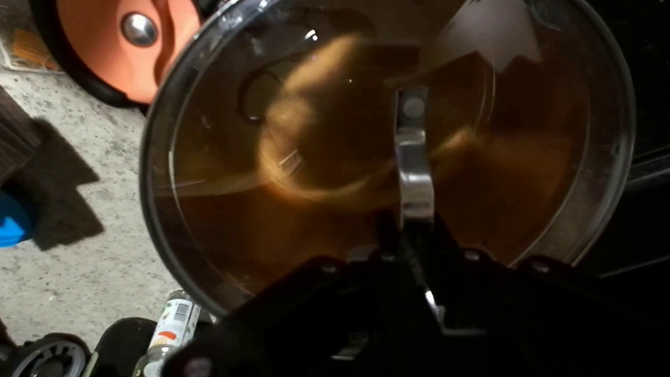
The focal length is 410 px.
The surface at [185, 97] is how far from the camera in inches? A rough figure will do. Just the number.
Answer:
7
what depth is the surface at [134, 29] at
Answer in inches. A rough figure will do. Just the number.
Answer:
6
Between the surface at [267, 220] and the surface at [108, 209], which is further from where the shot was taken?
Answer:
surface at [108, 209]
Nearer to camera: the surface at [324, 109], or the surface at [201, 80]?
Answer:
surface at [201, 80]
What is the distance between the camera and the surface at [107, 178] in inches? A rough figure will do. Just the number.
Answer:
17
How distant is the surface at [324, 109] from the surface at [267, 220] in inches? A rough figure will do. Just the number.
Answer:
3
